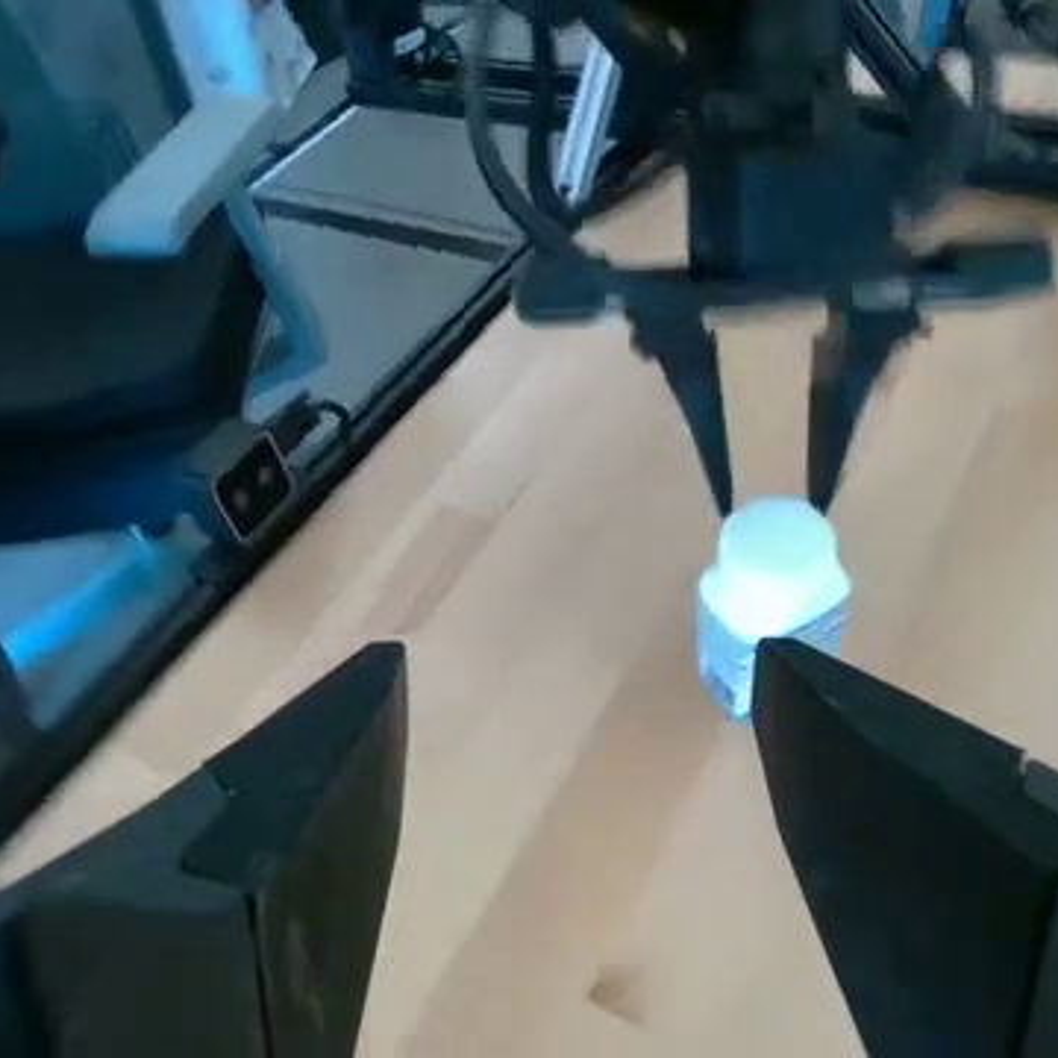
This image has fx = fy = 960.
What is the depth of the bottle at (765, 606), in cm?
33.9
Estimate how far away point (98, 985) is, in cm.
3.9
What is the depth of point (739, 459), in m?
0.476
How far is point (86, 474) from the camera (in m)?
1.024
